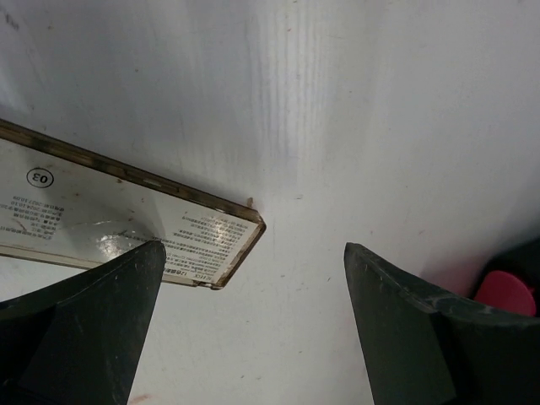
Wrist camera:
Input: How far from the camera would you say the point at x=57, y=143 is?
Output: 12 cm
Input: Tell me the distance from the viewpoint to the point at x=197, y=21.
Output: 12 cm
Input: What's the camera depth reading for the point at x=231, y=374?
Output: 29 cm
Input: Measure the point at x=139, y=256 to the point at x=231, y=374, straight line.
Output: 21 cm
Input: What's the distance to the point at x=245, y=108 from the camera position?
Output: 15 cm
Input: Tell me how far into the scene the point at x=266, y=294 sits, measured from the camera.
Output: 23 cm
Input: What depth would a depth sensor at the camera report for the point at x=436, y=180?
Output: 23 cm
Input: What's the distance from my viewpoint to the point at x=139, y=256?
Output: 12 cm
